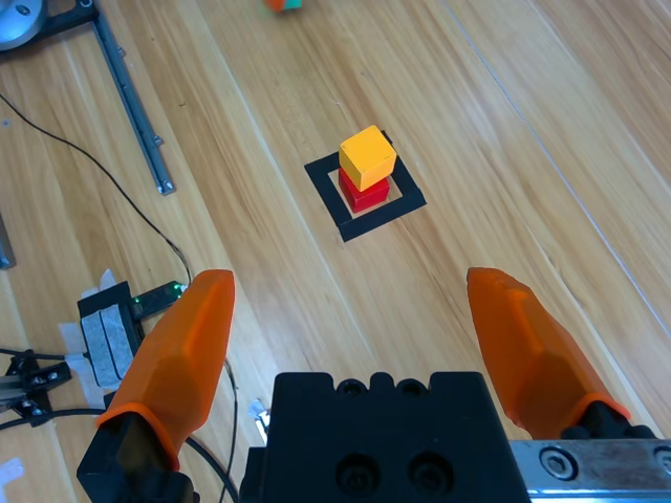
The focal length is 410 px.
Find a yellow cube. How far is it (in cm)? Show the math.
Position in the image: (367, 156)
Endpoints: (345, 171), (390, 143)
Apparent span = √((390 − 345)² + (171 − 143)²) = 53 px
Real span ≈ 5.0 cm
Depth = focal length × real span / apparent span = 410 × 5.0 / 53 = 38.7 cm
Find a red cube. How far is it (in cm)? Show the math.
Position in the image: (375, 194)
Endpoints: (341, 188), (384, 199)
Apparent span = √((384 − 341)² + (199 − 188)²) = 44 px
Real span ≈ 4.9 cm
Depth = focal length × real span / apparent span = 410 × 4.9 / 44 = 45.7 cm
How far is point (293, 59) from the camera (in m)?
0.50
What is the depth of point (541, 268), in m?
0.44
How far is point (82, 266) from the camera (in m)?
0.44
